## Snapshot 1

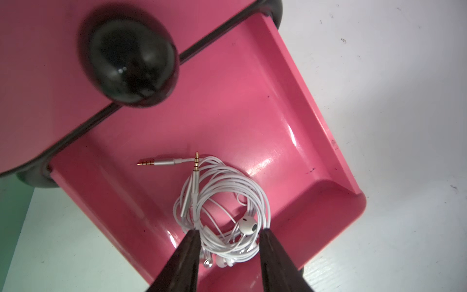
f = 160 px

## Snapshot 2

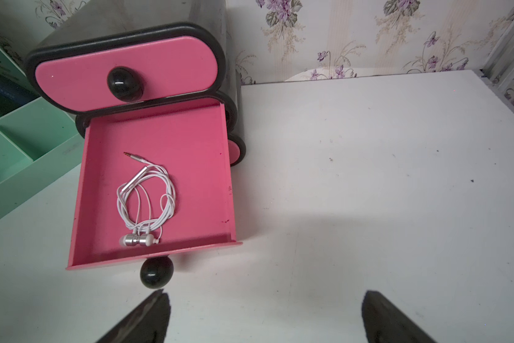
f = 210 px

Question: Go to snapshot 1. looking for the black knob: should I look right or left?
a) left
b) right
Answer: a

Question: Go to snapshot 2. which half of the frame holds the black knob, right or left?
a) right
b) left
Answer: b

